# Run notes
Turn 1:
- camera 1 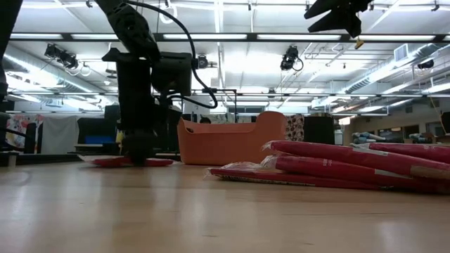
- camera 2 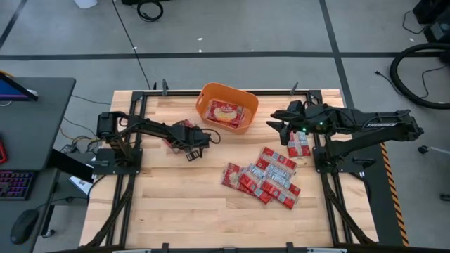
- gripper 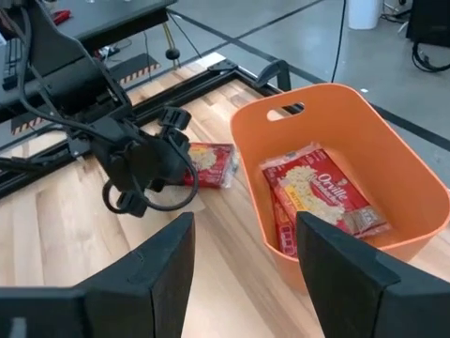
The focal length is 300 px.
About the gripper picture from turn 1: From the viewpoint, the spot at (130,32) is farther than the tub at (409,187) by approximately 0.57 metres.
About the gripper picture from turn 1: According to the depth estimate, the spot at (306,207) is 0.41 metres from the camera.
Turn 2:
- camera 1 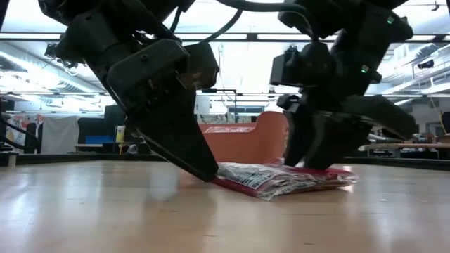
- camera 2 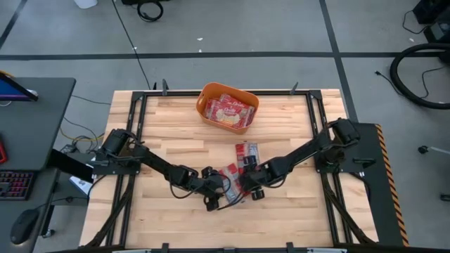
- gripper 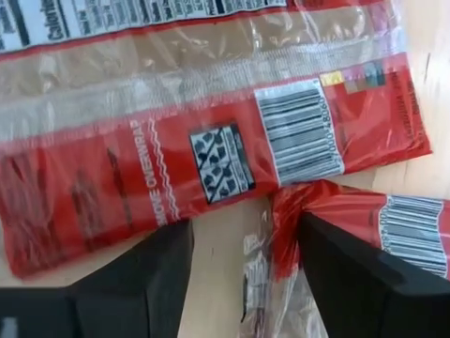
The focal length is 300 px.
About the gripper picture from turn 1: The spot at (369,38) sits 2.73 metres from the camera.
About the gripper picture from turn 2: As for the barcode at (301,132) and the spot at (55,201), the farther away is the barcode at (301,132).
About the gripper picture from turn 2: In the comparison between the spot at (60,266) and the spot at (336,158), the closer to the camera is the spot at (60,266).
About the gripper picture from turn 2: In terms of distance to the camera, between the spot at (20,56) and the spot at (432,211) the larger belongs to the spot at (432,211).
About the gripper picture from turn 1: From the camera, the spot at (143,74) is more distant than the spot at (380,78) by 0.59 metres.
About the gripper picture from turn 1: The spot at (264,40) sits 3.13 metres from the camera.
